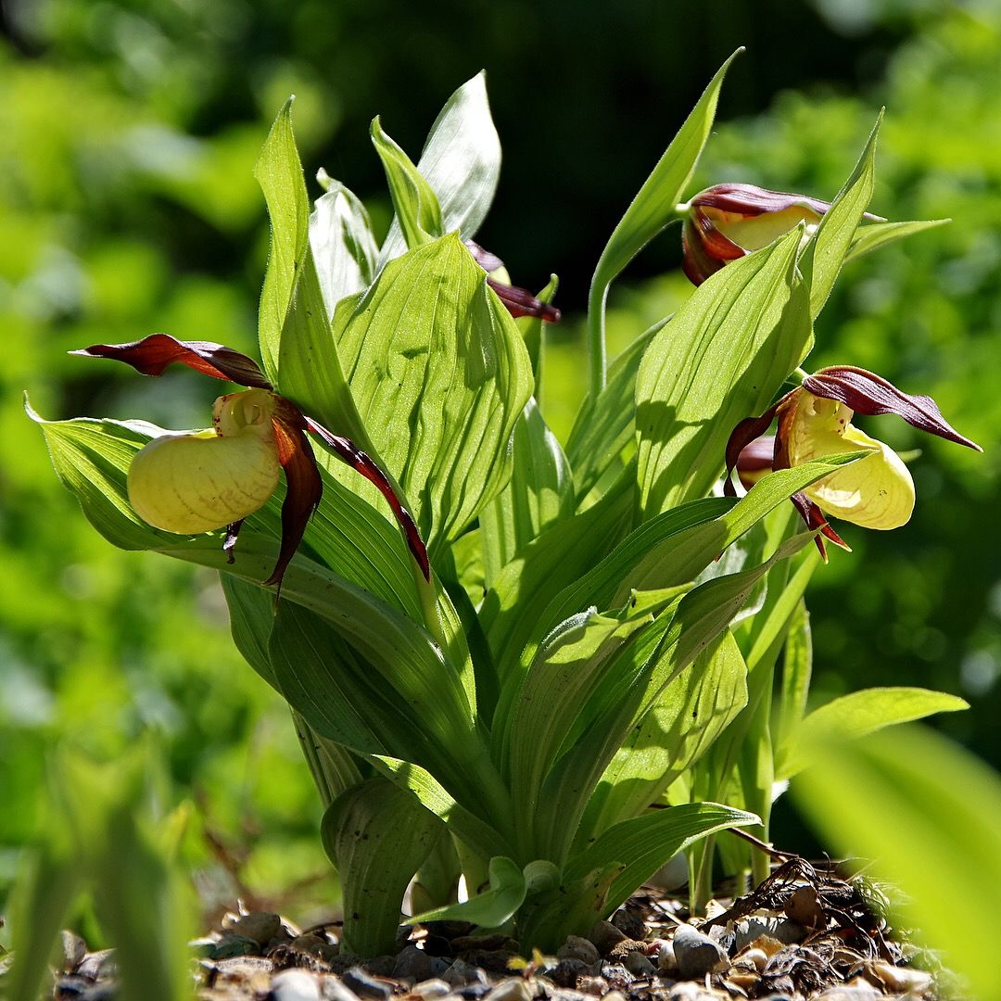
Please estimate the real-world length of the dark red petal @ column 183, row 353, taking its longest visible dimension. Give it in mm. Digits only. Answer: 48
